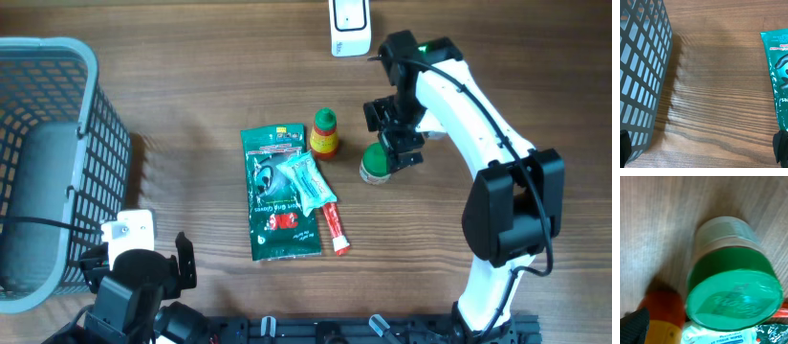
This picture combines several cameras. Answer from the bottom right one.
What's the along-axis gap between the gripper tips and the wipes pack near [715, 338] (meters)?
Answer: 0.088 meters.
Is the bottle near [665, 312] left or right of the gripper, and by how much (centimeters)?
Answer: 6.6 centimeters left.
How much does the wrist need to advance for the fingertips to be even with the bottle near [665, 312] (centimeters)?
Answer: 6.1 centimeters.
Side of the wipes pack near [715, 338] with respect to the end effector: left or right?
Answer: Left.
